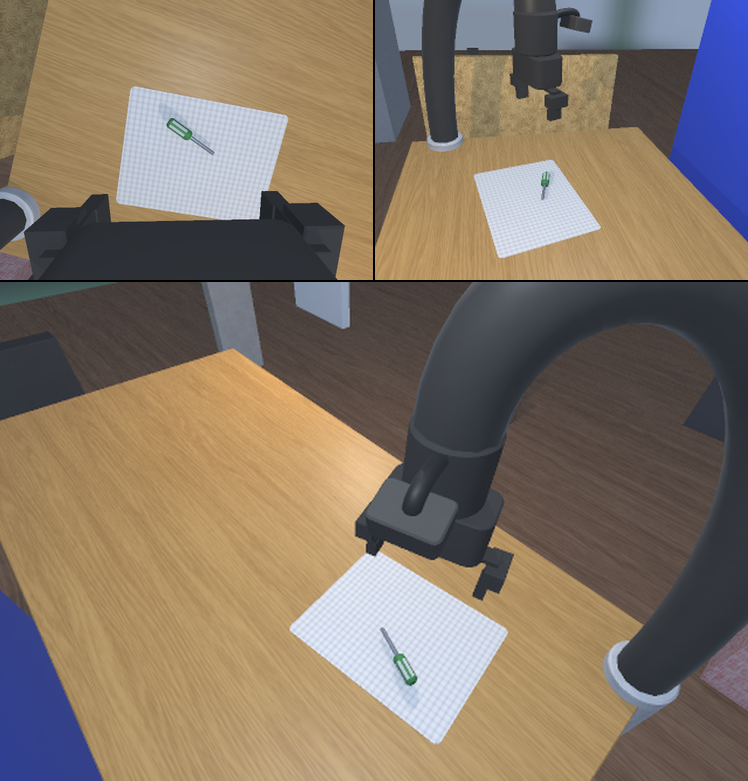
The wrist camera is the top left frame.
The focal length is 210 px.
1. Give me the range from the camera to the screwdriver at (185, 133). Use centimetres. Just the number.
32.1
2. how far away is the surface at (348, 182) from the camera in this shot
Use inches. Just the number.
14.4
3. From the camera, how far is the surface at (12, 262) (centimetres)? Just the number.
105.6
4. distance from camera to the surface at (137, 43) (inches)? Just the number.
12.2
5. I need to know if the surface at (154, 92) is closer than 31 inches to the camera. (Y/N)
Y
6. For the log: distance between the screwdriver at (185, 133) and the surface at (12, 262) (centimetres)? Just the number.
131.1
